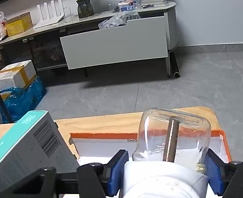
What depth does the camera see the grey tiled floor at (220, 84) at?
1.143 meters

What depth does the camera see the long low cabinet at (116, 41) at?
1.141 meters

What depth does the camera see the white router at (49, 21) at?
1.458 meters

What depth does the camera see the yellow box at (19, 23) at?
1.423 meters

